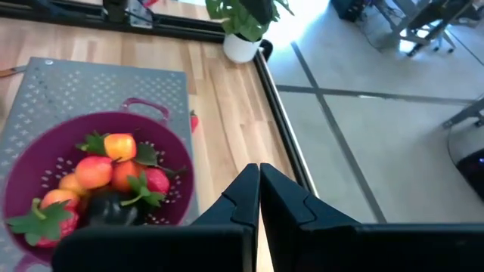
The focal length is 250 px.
If this photo were flipped top-to-bottom, would the purple colander be to the left or right of the red strawberry located at column 159, row 181?
left
Is pulling the purple colander to the right in the photo a way to move it away from the red strawberry located at column 159, row 181?
no
Turning the photo upside down by flipping it top to bottom, on which side would the orange-red fruit located at column 93, row 172 appear, right or left?
left
If you guide a person sharing the camera's view toward the orange-red fruit located at column 93, row 172 by clock directions, with 12 straight ahead, is it closer to 9 o'clock or 3 o'clock?
9 o'clock
